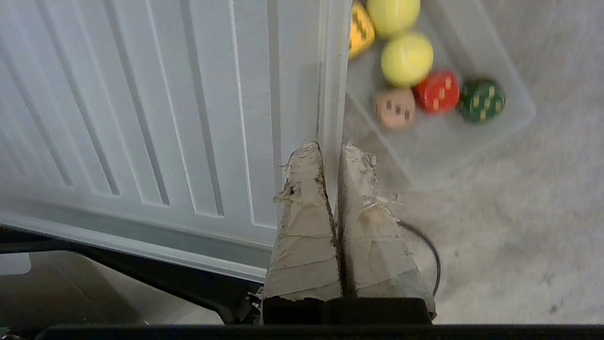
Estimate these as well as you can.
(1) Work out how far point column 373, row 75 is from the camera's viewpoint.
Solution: 42.8 centimeters
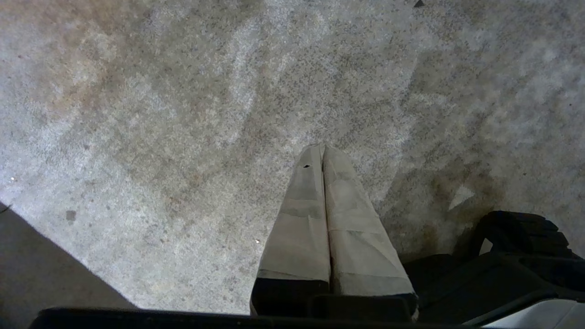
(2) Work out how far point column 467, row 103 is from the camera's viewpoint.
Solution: 45.3 centimeters
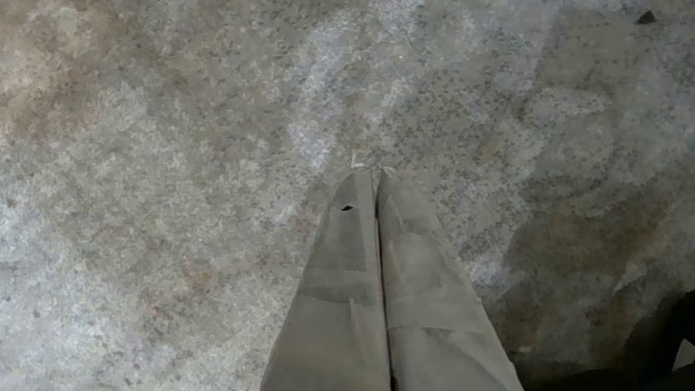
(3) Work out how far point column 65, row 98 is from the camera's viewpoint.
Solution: 46.5 centimeters
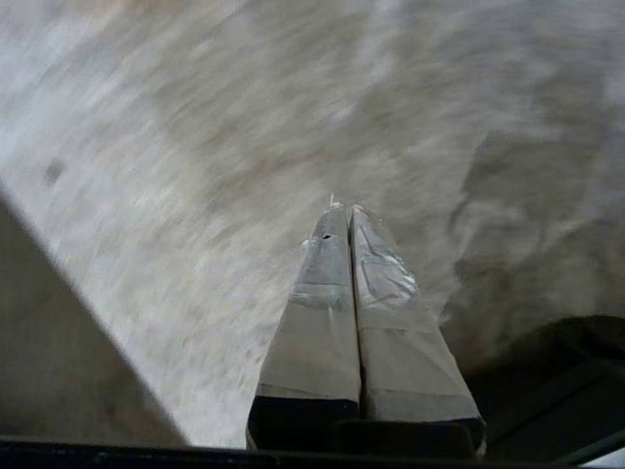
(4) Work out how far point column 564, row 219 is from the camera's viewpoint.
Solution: 47.6 centimeters
